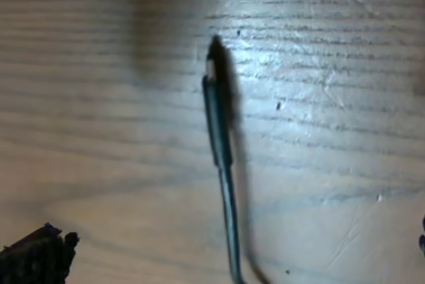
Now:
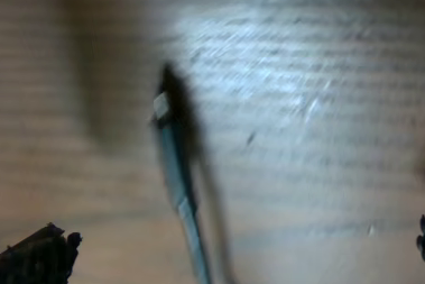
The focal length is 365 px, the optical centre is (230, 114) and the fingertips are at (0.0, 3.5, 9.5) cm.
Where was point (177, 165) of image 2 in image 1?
[216, 126]
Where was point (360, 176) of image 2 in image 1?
[370, 144]
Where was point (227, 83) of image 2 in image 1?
[261, 55]
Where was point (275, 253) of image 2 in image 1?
[292, 221]
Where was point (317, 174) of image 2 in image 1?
[333, 142]
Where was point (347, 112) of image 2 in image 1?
[359, 83]
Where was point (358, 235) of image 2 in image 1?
[367, 202]
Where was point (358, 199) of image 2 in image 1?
[368, 167]
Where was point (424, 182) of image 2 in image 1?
[424, 149]
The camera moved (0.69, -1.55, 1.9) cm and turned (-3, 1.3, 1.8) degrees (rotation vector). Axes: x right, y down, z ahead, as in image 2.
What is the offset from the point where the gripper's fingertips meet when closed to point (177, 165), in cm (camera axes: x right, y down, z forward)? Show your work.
In image 1: (216, 126)
Lens distortion: small
With the camera's turn undone = (216, 126) rotated by (3, -1.3, -1.8) degrees = (208, 107)
Disparity in y = 107 − 165 = -58 px
Pixels from centre = 107 − 114 = -7 px
Depth = (focal length × move down − pixels from centre × move ahead) ÷ disparity = (365 × (-1.55) − (-7) × 1.9) ÷ (-58) = (-565.75 − (-13.3)) ÷ (-58) = -552.45 ÷ (-58) = 9.5 cm
Right of the camera = (x − centre x) × depth ÷ focal length = (177 − 230) × 9.5 ÷ 365 = -1.4 cm
Down from the camera = (y − centre y) × depth ÷ focal length = (165 − 114) × 9.5 ÷ 365 = 1.3 cm
From the fingertips = (right, down, depth) − fingertips = (-1.4, 1.3, 9.5) − (0.0, 3.5, 9.5) = (-1.4, -2.2, 0.0) cm
Between the fingers? no
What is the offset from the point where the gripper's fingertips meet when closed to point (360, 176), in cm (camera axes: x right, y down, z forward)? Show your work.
In image 1: (370, 144)
Lens distortion: small
With the camera's turn undone = (370, 144) rotated by (3, -1.3, -1.8) degrees = (361, 120)
Disparity in y = 120 − 176 = -56 px
Pixels from centre = 120 − 114 = 6 px
Depth = (focal length × move down − pixels from centre × move ahead) ÷ disparity = (365 × (-1.55) − 6 × 1.9) ÷ (-56) = (-565.75 − 11.4) ÷ (-56) = -577.15 ÷ (-56) = 10.3 cm
Right of the camera = (x − centre x) × depth ÷ focal length = (360 − 230) × 10.3 ÷ 365 = 3.7 cm
Down from the camera = (y − centre y) × depth ÷ focal length = (176 − 114) × 10.3 ÷ 365 = 1.7 cm
From the fingertips = (right, down, depth) − fingertips = (3.7, 1.7, 10.3) − (0.0, 3.5, 9.5) = (3.7, -1.8, 0.8) cm
Between the fingers? maybe
